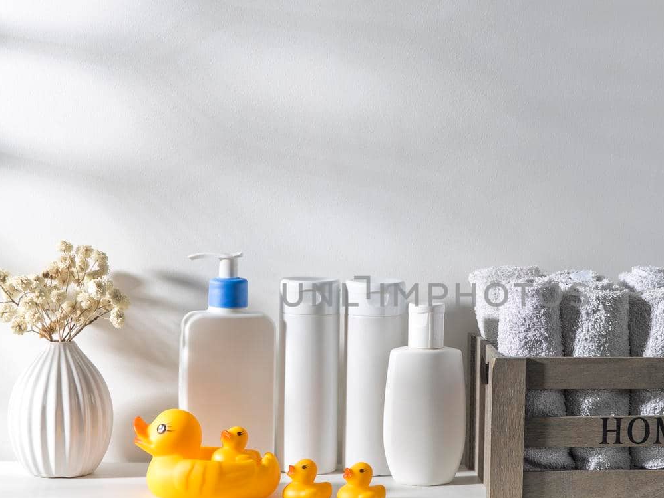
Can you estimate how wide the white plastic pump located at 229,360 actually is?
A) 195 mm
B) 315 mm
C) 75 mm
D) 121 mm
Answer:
C) 75 mm
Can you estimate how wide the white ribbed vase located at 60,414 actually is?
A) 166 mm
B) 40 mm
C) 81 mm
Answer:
C) 81 mm
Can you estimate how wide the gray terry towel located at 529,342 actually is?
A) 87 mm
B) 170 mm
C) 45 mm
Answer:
C) 45 mm
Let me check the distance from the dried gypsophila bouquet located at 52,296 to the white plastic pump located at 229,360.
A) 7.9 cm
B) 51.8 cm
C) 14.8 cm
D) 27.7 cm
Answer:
C) 14.8 cm
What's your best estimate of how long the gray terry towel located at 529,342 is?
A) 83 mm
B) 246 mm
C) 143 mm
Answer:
C) 143 mm
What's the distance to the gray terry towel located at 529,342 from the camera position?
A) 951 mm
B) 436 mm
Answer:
A) 951 mm
